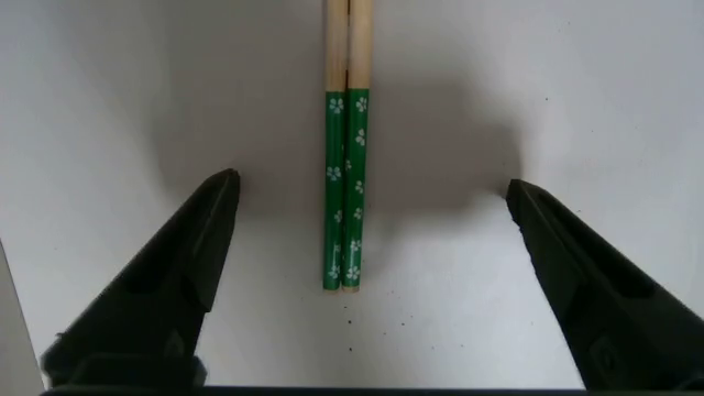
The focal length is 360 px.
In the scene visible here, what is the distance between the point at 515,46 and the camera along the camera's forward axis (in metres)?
0.130

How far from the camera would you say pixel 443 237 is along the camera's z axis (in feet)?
0.506

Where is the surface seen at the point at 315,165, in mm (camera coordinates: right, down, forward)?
(-14, -12, 142)

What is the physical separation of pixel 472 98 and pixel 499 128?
1.7 centimetres

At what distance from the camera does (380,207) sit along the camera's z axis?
14.9 centimetres

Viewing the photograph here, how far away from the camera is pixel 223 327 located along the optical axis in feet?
0.545

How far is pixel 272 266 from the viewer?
156 millimetres

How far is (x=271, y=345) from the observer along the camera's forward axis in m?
0.171

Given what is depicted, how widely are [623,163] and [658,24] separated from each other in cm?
5.2

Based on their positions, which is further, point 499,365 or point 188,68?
point 499,365

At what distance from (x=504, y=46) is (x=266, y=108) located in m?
0.090

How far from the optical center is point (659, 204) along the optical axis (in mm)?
153

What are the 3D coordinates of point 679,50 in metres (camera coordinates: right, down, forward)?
(0.122, -0.055, 0.133)

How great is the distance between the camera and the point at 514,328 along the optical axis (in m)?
0.172

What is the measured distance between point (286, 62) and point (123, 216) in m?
0.091

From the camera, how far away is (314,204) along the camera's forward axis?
0.147m

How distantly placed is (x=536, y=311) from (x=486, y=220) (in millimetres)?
56

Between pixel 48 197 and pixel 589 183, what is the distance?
219mm

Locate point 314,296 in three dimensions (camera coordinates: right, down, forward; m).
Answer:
(-0.017, 0.045, 0.162)
